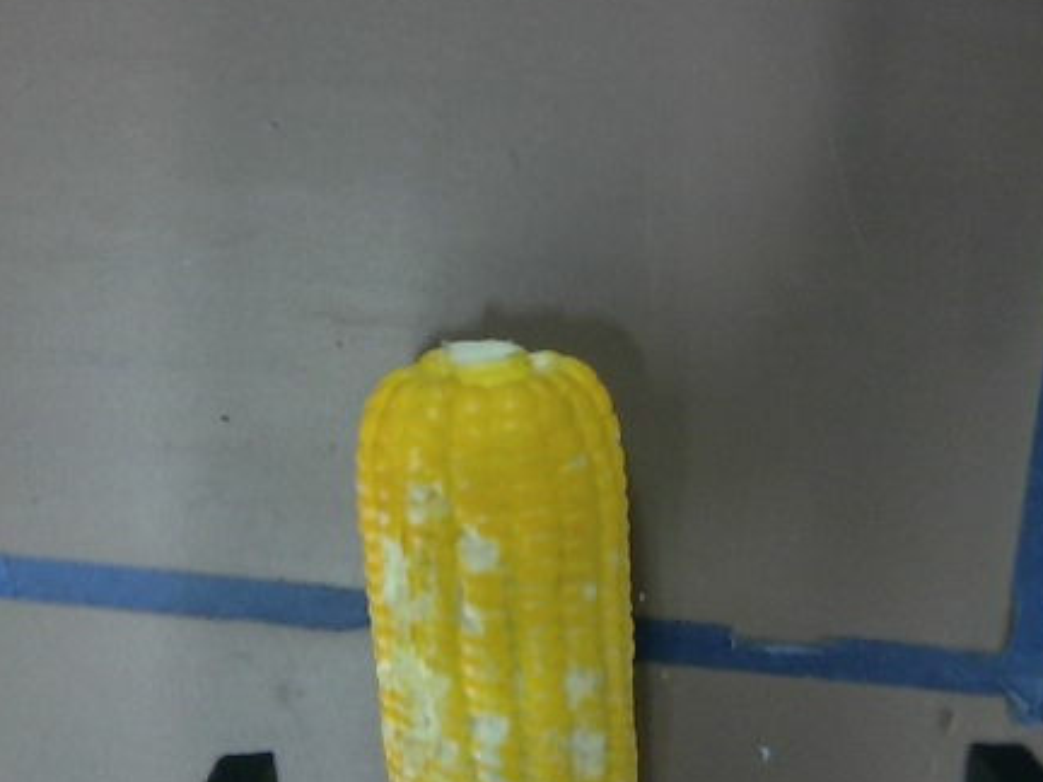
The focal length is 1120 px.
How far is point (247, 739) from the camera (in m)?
0.240
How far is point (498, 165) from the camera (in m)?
0.218
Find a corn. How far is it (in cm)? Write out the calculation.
Location: (488, 452)
Edge pixels: (374, 652), (630, 641)
Apparent size = sqrt((630 - 374)**2 + (652 - 641)**2) = 256 px
Physical size ~ 4.6 cm
Distance from the camera = focal length * physical size / apparent size = 1120 * 4.6 / 256 = 20.1 cm
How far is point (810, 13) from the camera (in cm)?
21.0
